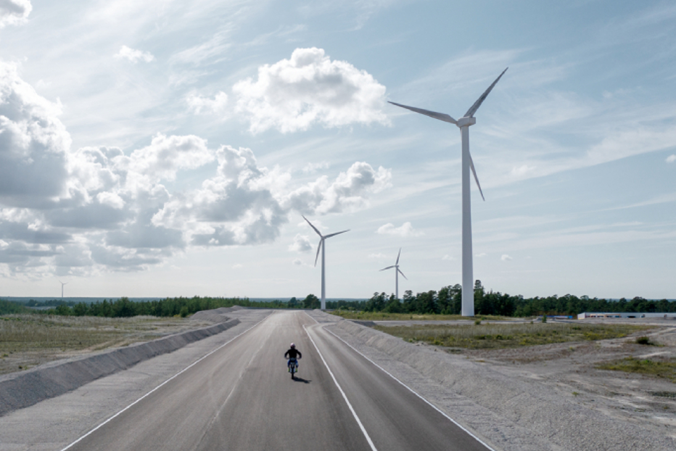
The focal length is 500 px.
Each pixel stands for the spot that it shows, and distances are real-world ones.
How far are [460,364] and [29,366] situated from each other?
80.4 feet

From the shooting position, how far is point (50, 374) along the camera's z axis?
22.0 m

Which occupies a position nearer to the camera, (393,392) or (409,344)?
(393,392)

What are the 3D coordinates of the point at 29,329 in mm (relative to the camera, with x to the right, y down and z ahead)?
(-39220, 13314, 59969)

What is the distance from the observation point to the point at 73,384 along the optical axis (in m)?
22.6

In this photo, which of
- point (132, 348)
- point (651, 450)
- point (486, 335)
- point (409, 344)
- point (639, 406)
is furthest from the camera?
point (486, 335)

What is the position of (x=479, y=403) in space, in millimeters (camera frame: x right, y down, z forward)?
(5890, 7482, 21054)

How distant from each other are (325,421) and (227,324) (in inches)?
2256

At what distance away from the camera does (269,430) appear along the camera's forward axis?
48.6 feet

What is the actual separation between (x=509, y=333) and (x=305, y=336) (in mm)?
24246

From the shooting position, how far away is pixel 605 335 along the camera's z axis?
54483 millimetres

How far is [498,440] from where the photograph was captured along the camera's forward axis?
15077 millimetres

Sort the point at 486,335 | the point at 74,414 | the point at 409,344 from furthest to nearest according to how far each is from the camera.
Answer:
1. the point at 486,335
2. the point at 409,344
3. the point at 74,414

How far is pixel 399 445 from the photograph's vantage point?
539 inches

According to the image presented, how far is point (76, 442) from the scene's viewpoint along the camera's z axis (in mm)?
13403

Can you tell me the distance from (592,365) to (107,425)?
31434 millimetres

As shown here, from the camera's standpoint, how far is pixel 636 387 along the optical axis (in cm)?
2668

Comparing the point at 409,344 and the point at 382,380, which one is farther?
the point at 409,344

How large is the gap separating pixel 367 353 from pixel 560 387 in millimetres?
16023

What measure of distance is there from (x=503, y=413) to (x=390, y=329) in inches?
1885

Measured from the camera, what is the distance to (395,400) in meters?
20.3

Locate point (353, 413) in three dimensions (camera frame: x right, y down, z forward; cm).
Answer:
(53, 666, 1738)

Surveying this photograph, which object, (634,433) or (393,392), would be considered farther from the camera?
(393,392)
